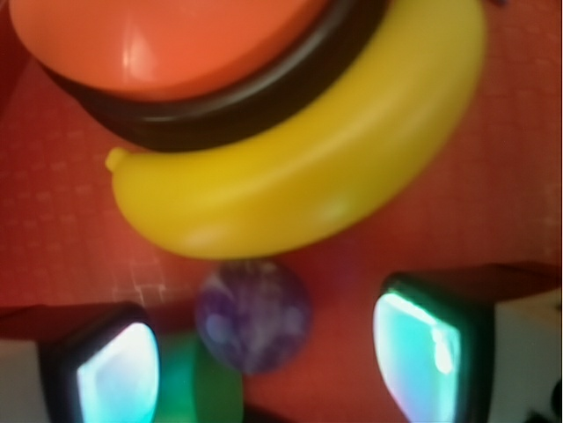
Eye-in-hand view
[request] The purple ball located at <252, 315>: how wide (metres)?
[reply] 0.025 metres
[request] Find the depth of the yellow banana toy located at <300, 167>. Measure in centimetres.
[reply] 5.3 centimetres
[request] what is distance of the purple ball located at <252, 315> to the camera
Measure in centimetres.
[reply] 5.8 centimetres
